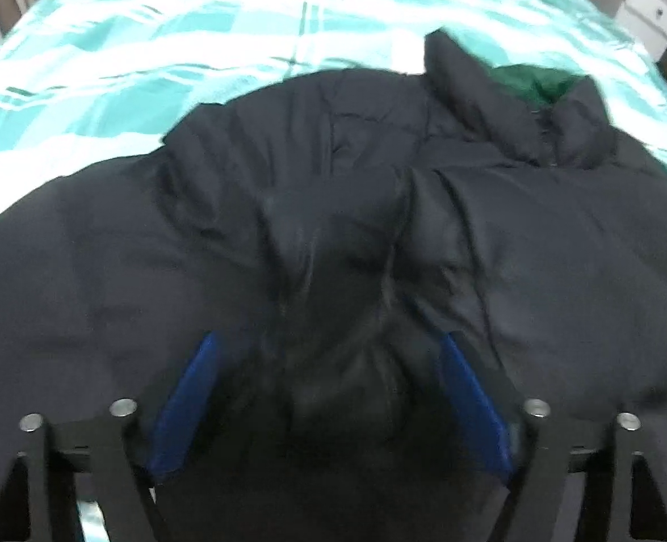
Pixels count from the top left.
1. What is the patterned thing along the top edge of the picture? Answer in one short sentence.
It is a green and white checked cloth, like a bedsheet.
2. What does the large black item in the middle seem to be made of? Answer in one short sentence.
It seems to be made of a smooth, slightly shiny synthetic fabric.
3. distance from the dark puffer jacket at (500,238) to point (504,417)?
I'd say 9.6cm.
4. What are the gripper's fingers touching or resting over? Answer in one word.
Jacket
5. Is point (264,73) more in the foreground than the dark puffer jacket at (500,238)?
nope
